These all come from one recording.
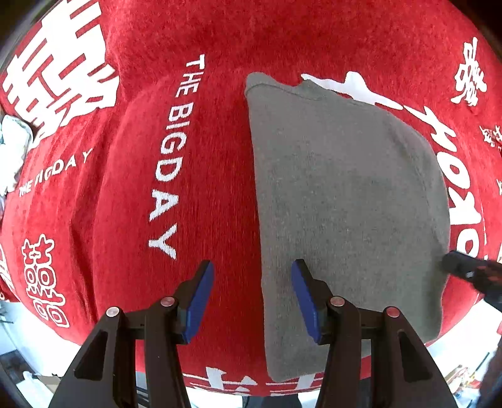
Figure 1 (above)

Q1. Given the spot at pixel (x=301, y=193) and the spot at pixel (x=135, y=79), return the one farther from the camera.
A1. the spot at pixel (x=135, y=79)

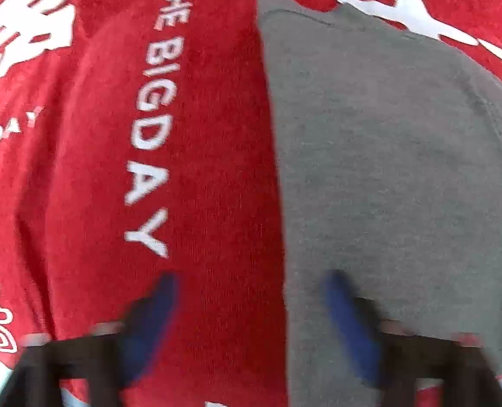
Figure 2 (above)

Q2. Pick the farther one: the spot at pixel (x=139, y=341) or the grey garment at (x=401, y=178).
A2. the grey garment at (x=401, y=178)

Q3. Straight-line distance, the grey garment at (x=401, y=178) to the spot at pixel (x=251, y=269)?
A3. approximately 11.3 cm

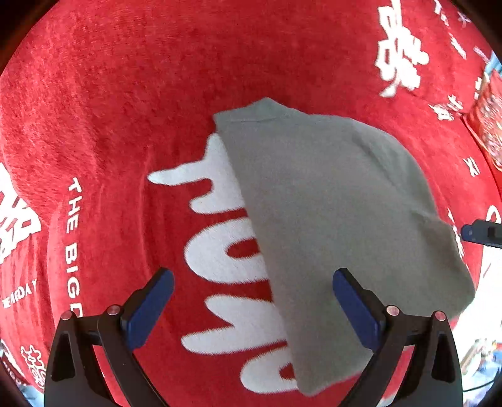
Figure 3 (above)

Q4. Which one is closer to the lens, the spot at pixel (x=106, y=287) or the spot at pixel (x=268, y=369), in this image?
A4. the spot at pixel (x=268, y=369)

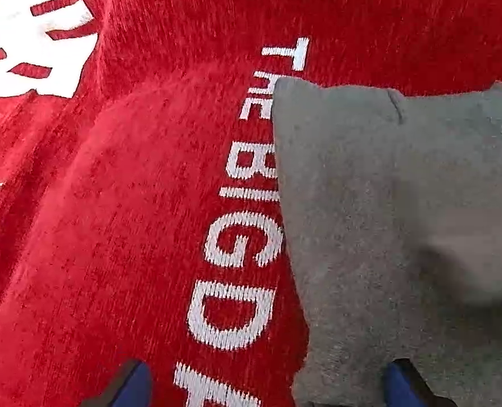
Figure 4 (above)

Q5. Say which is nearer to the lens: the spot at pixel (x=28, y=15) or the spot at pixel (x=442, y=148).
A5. the spot at pixel (x=442, y=148)

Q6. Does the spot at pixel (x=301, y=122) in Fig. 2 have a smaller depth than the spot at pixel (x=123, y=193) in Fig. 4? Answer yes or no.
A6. yes

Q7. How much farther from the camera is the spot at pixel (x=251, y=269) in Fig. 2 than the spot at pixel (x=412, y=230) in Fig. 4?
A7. 3.9 cm

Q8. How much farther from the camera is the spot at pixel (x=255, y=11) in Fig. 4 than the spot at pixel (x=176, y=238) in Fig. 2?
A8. 4.5 cm

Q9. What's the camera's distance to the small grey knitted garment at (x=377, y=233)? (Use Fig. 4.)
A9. approximately 14.3 cm

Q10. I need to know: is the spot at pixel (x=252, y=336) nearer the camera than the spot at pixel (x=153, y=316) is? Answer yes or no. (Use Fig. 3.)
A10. no

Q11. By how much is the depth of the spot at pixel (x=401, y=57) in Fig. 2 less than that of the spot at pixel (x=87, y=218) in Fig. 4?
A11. 4.1 cm

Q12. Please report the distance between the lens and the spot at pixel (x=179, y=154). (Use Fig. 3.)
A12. approximately 23.0 cm

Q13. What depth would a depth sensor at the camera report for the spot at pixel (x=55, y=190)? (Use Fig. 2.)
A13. approximately 22.1 cm

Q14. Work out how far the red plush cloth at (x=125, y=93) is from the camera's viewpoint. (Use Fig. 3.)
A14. approximately 15.3 cm

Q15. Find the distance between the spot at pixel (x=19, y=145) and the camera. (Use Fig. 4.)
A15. approximately 22.6 cm

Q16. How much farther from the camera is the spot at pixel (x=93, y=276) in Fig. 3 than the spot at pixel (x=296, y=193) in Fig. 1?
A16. 5.5 cm

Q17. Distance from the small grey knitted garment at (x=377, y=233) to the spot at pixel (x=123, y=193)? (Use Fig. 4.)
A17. approximately 14.1 cm

